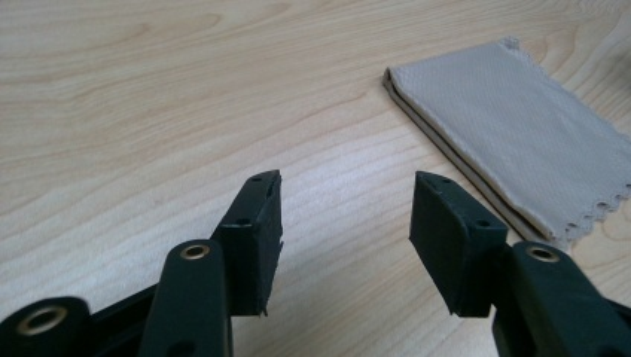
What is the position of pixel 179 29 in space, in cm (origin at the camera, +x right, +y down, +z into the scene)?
(-8.0, -8.8, 18.9)

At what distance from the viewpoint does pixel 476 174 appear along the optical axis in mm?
165

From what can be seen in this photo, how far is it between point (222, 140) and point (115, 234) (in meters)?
0.058

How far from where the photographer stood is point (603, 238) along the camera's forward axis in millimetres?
157

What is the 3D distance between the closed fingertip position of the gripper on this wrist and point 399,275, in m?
0.042

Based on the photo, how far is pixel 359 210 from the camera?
0.142 meters

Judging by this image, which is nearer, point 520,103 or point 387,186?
point 387,186

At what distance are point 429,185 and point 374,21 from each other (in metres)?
0.182

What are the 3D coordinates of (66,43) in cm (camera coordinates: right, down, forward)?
(-13.0, -7.0, 16.7)

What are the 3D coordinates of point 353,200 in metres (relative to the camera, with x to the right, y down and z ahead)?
(0.017, 0.009, 0.145)

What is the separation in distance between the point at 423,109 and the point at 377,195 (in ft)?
0.217

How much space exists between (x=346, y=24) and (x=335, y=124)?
9.6 cm

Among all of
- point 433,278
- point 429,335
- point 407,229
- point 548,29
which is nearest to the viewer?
point 433,278

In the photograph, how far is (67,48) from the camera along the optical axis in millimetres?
165

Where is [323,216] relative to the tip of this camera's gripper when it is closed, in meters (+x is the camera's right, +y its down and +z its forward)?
(-0.006, 0.008, 0.024)

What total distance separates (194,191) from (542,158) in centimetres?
18.5

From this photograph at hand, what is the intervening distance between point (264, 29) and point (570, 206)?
20.0 centimetres

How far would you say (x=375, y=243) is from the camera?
13.5cm

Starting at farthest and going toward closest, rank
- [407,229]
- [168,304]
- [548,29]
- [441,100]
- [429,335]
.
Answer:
[548,29]
[441,100]
[407,229]
[429,335]
[168,304]

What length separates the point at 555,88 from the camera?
0.222 m

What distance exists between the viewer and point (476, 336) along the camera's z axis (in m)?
0.121

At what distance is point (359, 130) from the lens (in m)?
0.169

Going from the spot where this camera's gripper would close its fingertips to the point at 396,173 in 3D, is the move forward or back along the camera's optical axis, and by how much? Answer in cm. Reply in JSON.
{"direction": "forward", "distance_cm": 4.4}

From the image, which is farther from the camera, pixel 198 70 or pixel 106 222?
pixel 198 70

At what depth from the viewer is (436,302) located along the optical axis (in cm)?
12.5

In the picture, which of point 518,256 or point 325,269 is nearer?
point 518,256

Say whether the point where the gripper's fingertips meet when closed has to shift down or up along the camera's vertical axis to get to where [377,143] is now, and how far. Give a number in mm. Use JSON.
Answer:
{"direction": "up", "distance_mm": 26}
